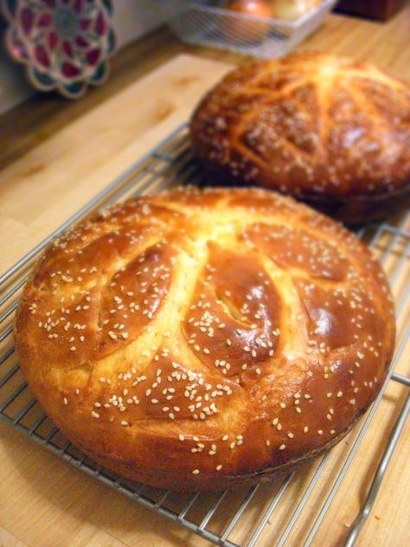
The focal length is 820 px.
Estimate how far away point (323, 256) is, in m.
0.523
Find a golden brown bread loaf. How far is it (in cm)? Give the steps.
Pixel: (204, 336)
Endpoints: (17, 346), (393, 325)
Apparent span = √((393 - 17)² + (346 - 325)²) = 377 px
Actual span ≈ 21.5 cm
Depth = focal length × actual span / apparent span = 820 × 21.5 / 377 = 46.8 cm
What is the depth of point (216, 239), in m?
0.521
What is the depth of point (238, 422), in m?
0.446
